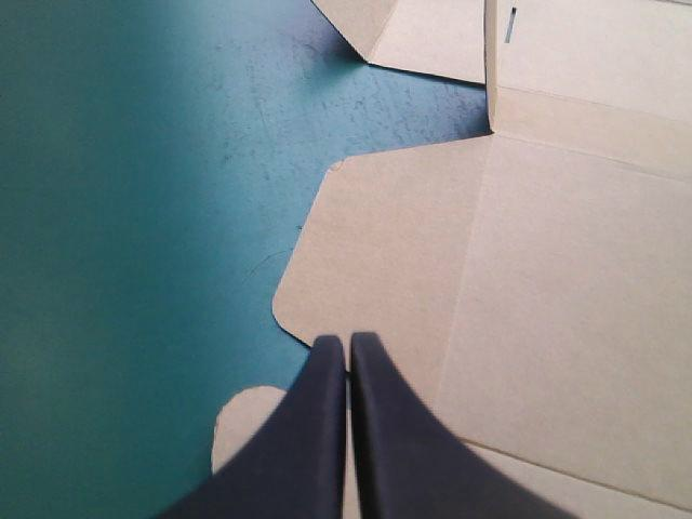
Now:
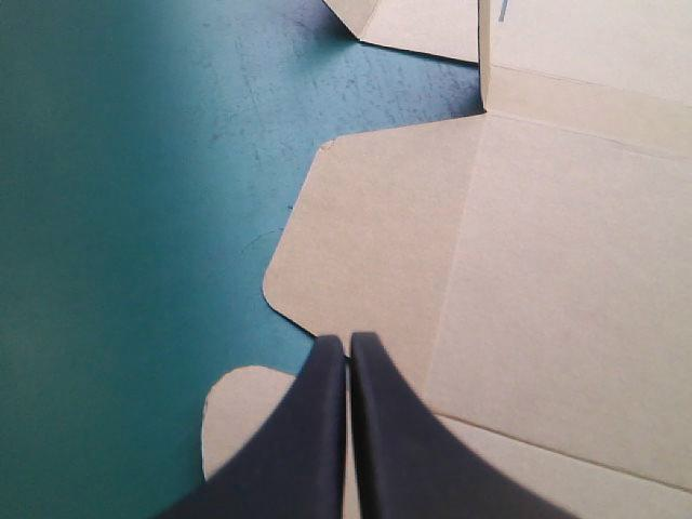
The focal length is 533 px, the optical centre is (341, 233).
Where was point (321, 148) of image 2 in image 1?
[330, 169]
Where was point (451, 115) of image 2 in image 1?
[458, 135]
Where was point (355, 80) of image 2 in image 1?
[363, 101]
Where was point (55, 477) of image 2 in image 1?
[67, 497]
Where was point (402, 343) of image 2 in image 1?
[411, 363]
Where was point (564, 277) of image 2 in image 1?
[573, 297]
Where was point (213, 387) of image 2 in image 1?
[223, 408]
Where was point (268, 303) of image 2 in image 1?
[278, 323]
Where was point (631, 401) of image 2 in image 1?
[642, 423]
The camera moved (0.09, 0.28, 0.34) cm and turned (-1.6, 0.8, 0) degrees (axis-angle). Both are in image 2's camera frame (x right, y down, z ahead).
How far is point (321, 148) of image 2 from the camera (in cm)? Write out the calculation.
Match in image 1: (330, 169)
Lens distortion: small
Without the rotation = (330, 169) rotated by (1.6, -0.8, 0) degrees = (322, 154)
Parallax in y = 154 - 148 = 6 px, too small to triangulate
Depth ≈ 35.7 cm
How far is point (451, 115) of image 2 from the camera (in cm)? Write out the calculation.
Match in image 1: (458, 135)
Lens distortion: small
Without the rotation = (458, 135) rotated by (1.6, -0.8, 0) degrees = (451, 120)
Parallax in y = 120 - 115 = 5 px, too small to triangulate
Depth ≈ 37.9 cm
